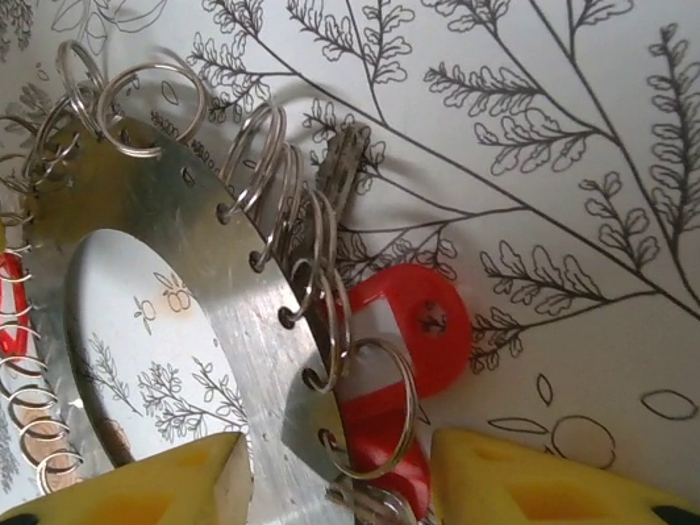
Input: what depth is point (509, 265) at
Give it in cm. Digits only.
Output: 8.0
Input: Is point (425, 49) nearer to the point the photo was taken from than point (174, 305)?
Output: yes
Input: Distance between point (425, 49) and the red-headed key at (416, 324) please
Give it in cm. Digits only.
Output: 4.4
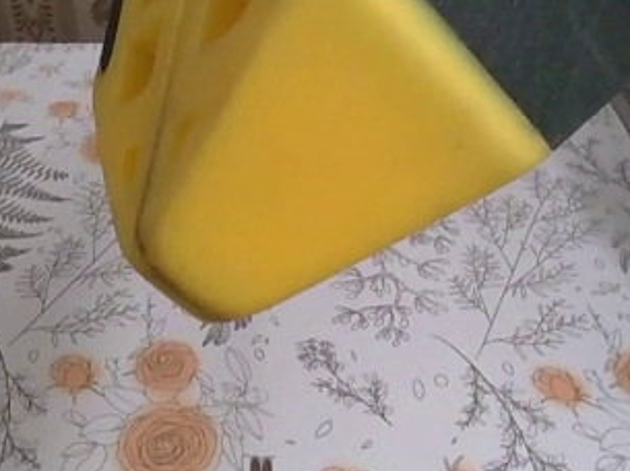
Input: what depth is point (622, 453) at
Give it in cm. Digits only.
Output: 31.6
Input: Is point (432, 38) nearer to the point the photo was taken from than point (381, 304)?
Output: yes
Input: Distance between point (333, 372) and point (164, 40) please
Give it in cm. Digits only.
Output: 26.1
